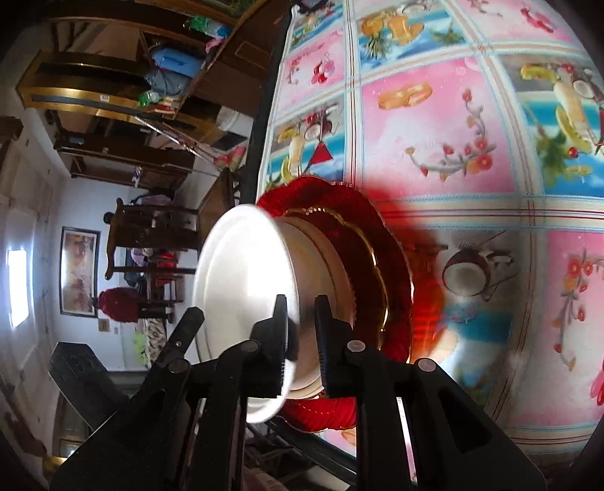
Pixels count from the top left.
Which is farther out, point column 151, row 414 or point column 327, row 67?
point column 327, row 67

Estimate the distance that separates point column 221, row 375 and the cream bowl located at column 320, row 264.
about 8.5 cm

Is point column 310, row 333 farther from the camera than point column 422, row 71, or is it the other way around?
point column 422, row 71

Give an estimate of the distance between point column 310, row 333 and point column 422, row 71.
about 22.3 cm

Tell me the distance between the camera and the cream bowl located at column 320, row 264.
about 13.3 cm

